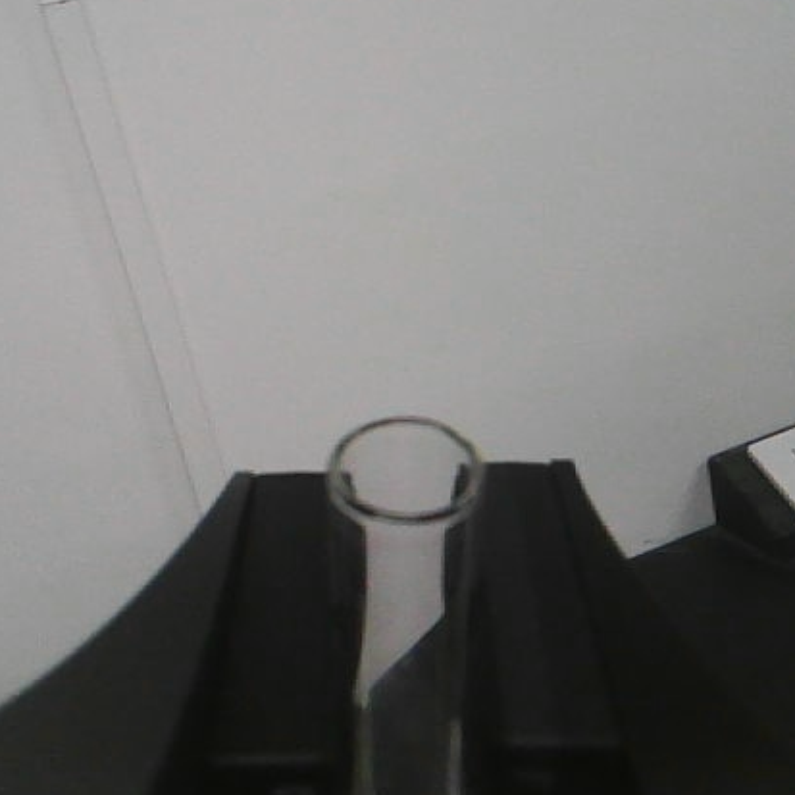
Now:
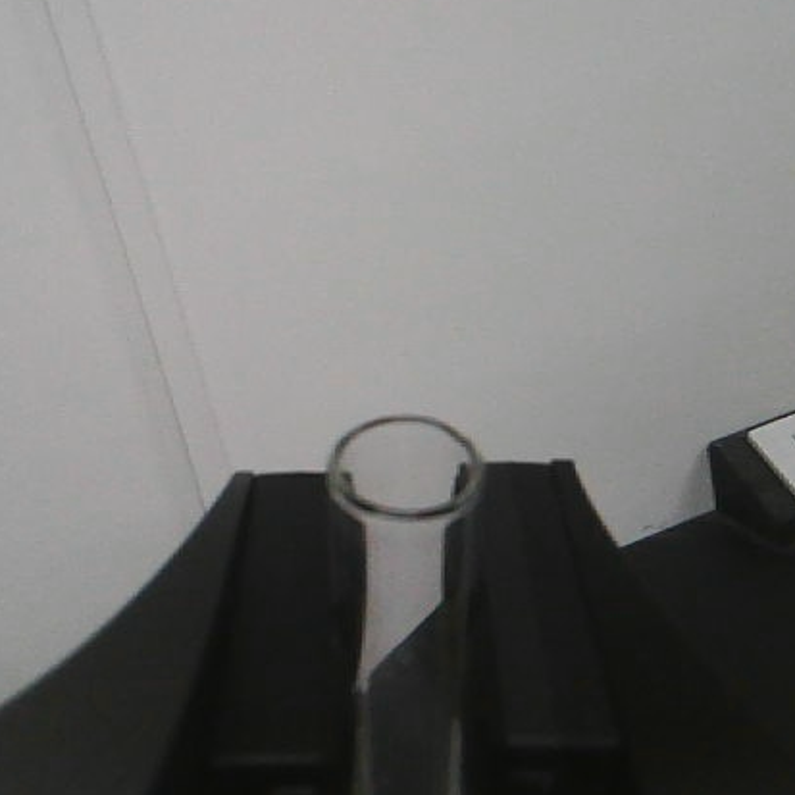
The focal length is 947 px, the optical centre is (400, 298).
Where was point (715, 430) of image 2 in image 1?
[714, 444]
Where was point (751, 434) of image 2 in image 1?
[751, 448]
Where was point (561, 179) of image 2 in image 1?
[558, 195]
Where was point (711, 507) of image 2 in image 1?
[711, 522]
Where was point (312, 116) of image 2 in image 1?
[311, 133]
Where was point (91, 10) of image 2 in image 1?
[91, 29]
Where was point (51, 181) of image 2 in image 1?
[51, 198]
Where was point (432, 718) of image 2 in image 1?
on the gripper
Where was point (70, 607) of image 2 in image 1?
[68, 624]
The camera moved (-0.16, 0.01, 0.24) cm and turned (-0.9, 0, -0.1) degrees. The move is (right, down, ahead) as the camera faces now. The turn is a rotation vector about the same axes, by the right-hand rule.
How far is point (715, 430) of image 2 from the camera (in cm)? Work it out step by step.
In image 1: (714, 444)
Lens distortion: small
Without the rotation = (714, 444) rotated by (0.9, 0, 0.1) degrees = (713, 429)
Shift in x = 713 - 715 = -2 px, too small to triangulate
Depth by eye ≈ 88.3 cm
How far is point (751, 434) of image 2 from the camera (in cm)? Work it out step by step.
In image 1: (751, 448)
Lens distortion: small
Without the rotation = (751, 448) rotated by (0.9, 0, 0.1) degrees = (750, 433)
Shift in x = 750 - 751 = -1 px, too small to triangulate
Depth by eye ≈ 87.5 cm
